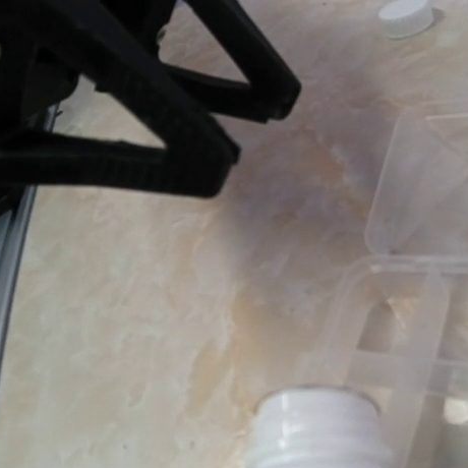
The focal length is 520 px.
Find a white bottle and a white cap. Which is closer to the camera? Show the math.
White bottle: at (314, 437), depth ≈ 8.5 cm
White cap: at (405, 17), depth ≈ 26.6 cm
Comparison: 8.5 < 26.6
Closer to the camera: white bottle
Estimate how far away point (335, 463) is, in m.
0.081
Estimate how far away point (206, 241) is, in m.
0.223
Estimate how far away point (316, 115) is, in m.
0.255
